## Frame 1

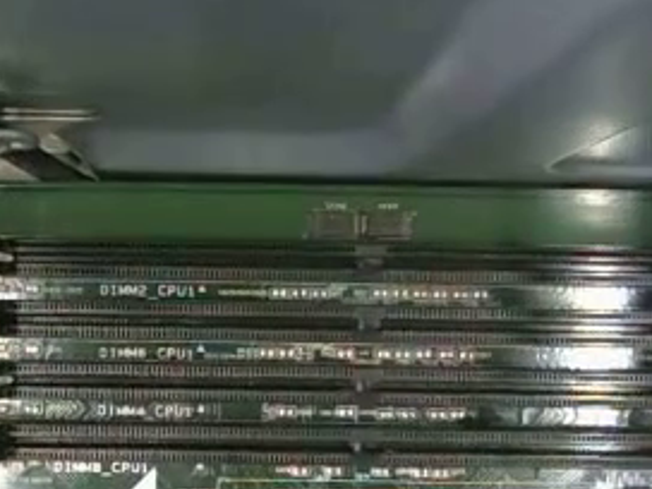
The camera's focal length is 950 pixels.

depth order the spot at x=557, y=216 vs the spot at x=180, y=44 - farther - the spot at x=557, y=216
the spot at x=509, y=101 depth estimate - 12.1 centimetres
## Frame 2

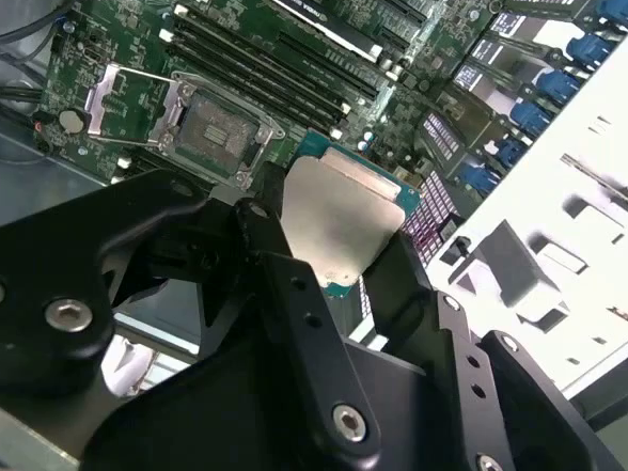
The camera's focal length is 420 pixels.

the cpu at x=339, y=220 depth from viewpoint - 14.4 centimetres
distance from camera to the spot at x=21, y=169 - 34.2 centimetres
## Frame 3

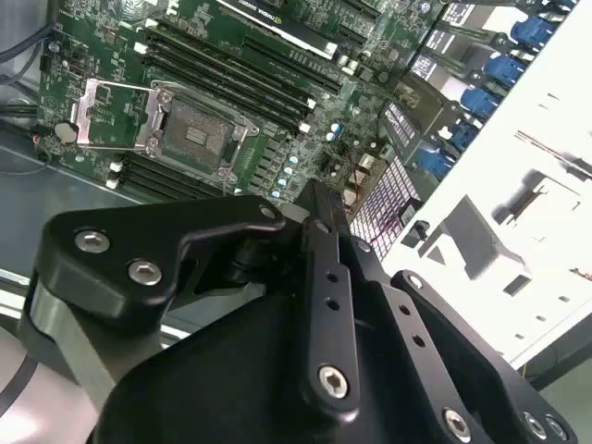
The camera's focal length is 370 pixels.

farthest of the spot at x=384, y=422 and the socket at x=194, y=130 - the socket at x=194, y=130
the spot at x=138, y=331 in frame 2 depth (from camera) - 28.0 centimetres
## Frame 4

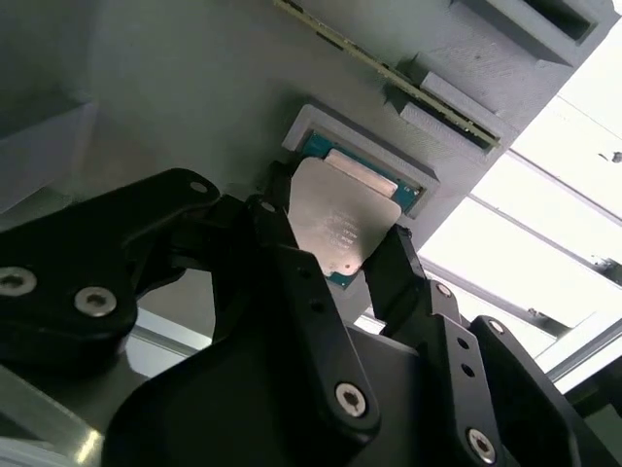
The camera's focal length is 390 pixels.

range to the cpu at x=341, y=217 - 14.3 centimetres
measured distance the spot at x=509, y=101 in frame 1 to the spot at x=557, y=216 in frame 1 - 5.2 centimetres
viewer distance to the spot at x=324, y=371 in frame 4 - 6.3 centimetres
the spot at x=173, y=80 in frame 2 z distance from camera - 32.5 centimetres
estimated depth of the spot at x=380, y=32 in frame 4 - 12.7 centimetres
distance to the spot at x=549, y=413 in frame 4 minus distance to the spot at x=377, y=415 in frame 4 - 2.3 centimetres
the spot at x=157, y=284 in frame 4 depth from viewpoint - 9.8 centimetres
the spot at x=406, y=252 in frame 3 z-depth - 22.5 centimetres
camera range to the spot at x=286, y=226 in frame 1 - 16.4 centimetres
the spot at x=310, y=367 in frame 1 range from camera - 16.2 centimetres
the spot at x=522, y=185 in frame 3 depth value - 37.5 centimetres
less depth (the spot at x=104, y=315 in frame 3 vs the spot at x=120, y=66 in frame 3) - the spot at x=104, y=315 in frame 3
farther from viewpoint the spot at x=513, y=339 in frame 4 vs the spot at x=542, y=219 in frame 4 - the spot at x=542, y=219 in frame 4
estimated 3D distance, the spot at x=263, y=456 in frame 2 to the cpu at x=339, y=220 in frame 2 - 9.3 centimetres
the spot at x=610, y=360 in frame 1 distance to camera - 16.7 centimetres
